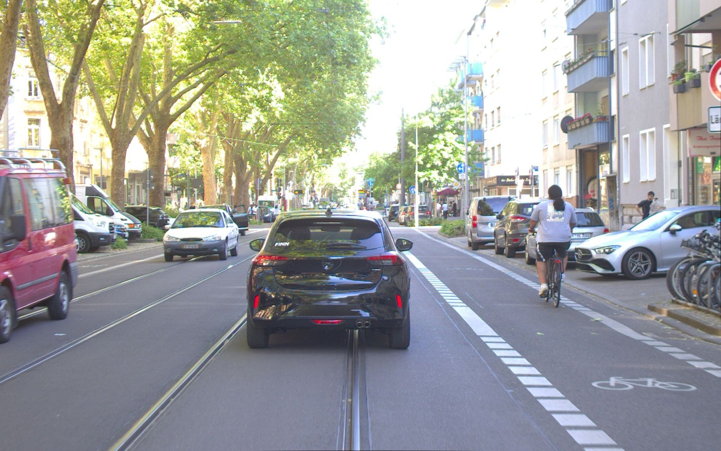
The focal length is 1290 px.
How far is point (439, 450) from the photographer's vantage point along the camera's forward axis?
7977 mm

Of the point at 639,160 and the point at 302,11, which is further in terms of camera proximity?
the point at 302,11

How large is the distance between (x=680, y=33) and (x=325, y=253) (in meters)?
32.8

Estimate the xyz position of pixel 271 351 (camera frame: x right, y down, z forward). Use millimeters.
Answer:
(-878, 1317, 13062)

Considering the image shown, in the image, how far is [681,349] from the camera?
1440 cm

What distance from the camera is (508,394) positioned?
10612 mm

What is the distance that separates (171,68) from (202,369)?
206 ft

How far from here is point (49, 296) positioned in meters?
15.8

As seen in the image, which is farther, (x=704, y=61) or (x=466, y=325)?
(x=704, y=61)

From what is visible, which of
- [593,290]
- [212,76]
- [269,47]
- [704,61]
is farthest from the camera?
[212,76]

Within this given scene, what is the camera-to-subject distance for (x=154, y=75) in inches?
2595

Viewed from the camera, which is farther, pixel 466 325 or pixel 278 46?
pixel 278 46

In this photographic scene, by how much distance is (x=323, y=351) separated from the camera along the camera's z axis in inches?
513

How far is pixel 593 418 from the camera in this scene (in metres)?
9.59

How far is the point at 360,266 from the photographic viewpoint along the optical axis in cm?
1252

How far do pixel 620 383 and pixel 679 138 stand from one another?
33.3 m

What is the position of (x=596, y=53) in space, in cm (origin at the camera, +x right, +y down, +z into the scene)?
(1026, -712, 5534)

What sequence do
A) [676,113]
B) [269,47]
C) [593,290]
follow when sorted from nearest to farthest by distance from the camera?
[593,290] < [676,113] < [269,47]

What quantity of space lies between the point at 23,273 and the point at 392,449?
760cm

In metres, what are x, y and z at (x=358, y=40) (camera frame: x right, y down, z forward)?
(0.01, -8.39, 60.10)

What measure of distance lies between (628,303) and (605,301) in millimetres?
535

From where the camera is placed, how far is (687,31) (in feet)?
120

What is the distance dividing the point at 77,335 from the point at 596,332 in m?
6.43
